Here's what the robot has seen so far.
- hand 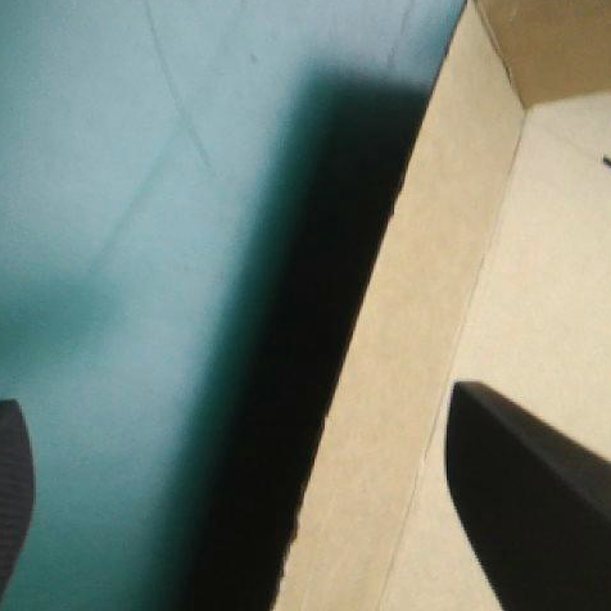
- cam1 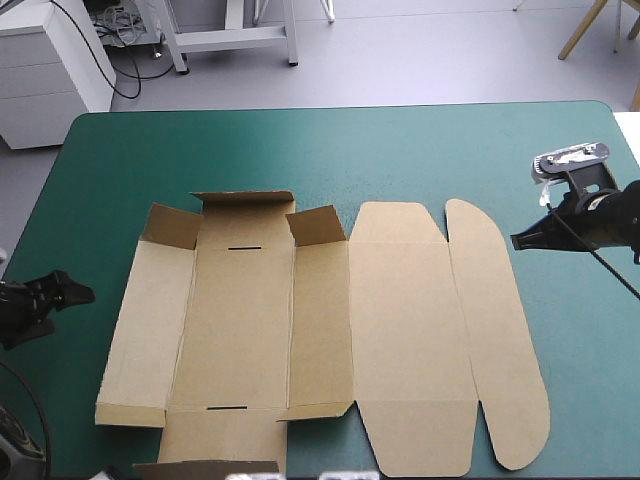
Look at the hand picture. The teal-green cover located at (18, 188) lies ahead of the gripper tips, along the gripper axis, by 9 cm.
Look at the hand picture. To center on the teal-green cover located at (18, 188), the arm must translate left.
